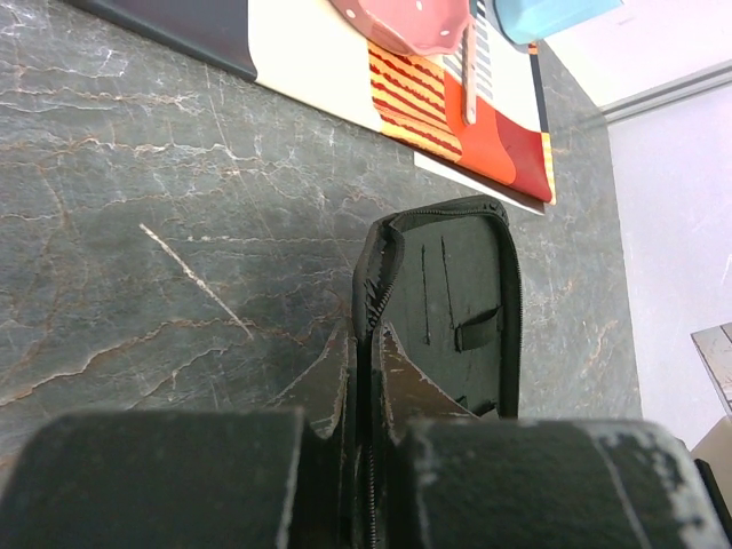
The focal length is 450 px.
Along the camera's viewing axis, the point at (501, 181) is 414 mm out.
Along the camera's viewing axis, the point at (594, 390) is 546 mm out.
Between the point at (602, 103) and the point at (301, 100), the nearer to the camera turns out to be the point at (301, 100).
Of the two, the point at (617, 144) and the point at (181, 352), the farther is the point at (617, 144).
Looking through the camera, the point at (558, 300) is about 500 mm away.
